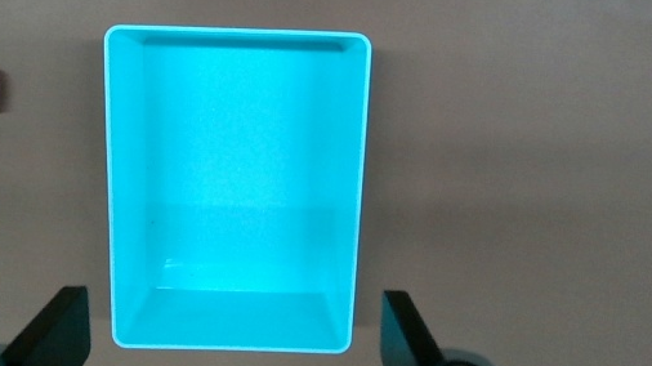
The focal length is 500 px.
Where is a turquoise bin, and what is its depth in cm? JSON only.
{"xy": [236, 126], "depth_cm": 56.0}
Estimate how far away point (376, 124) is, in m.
0.56
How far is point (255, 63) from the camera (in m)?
0.55
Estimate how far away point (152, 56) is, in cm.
54.6
